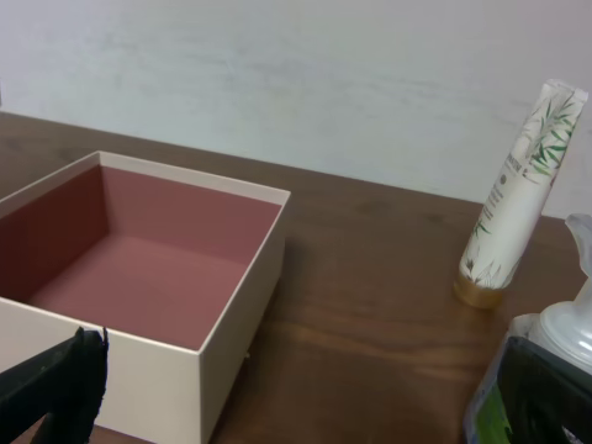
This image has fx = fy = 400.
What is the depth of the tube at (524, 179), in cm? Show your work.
Physical size ≈ 20.4 cm
Opposite edges: (470, 305), (566, 84)
Size in pixels = √((566 - 470)² + (305 - 84)²) = 241 px
Depth = focal length · physical size / size in pixels = 400 · 20.4 / 241 = 33.9 cm
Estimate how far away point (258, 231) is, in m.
0.37
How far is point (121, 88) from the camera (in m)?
0.61
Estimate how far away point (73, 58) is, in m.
0.60
